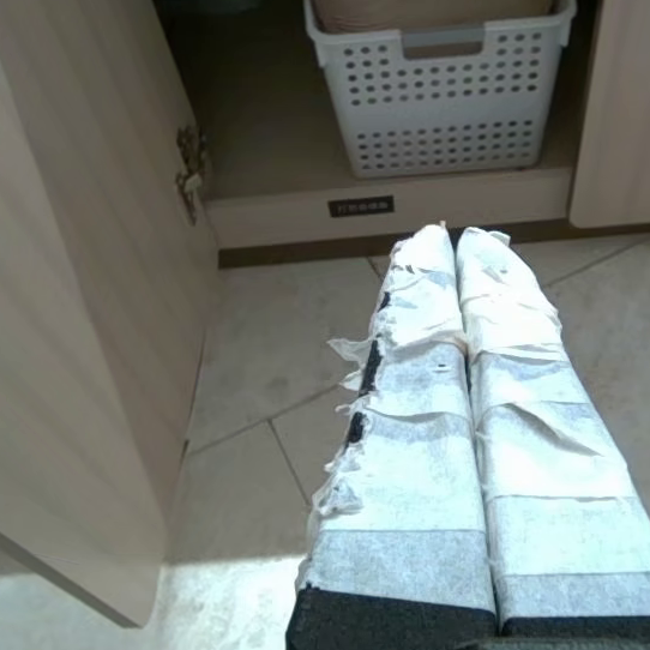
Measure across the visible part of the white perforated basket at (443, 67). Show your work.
Real size ~ 25.0 cm
Opposite edges: (332, 103), (569, 27)
Size in the image = sqrt((569 - 332)**2 + (103 - 27)**2) = 249 px
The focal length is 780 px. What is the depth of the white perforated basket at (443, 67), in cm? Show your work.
Depth = focal length * real size / size in the image = 780 * 25.0 / 249 = 78.3 cm
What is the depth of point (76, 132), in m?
0.579
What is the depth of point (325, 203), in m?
0.860
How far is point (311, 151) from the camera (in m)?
0.941
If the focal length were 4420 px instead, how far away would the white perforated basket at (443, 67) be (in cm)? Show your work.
Depth = focal length * real size / size in the image = 4420 * 25.0 / 249 = 443.8 cm
